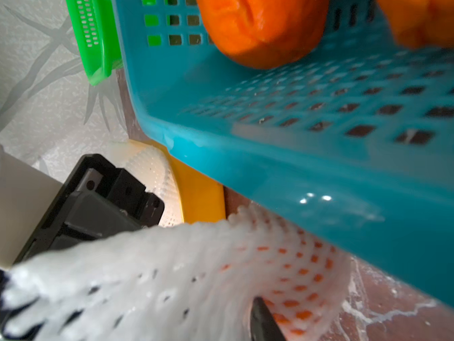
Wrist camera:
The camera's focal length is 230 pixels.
**Which thirds line could the blue basket @ 443,172 reach without crossing the centre of the frame: right or left?**
Right

**To make the centring error on the blue basket @ 443,172 worse, should the camera be rotated left or right?**
Left

